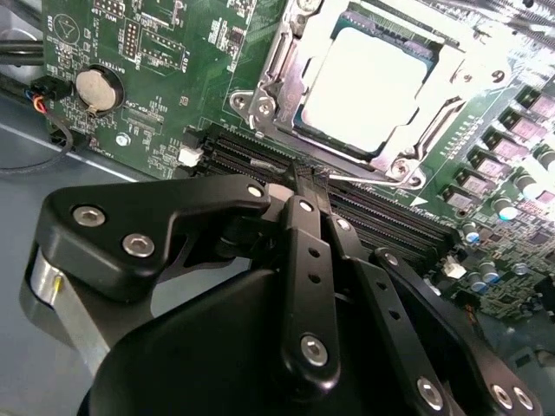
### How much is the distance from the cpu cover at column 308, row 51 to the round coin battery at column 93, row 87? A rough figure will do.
0.10 m

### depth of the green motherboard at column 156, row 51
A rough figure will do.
0.15 m

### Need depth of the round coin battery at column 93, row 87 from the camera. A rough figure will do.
0.16 m

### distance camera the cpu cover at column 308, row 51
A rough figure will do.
0.14 m

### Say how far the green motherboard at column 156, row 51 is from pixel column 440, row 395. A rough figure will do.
0.16 m

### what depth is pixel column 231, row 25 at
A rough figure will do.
0.14 m

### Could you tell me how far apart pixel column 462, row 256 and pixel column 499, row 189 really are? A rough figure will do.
0.04 m

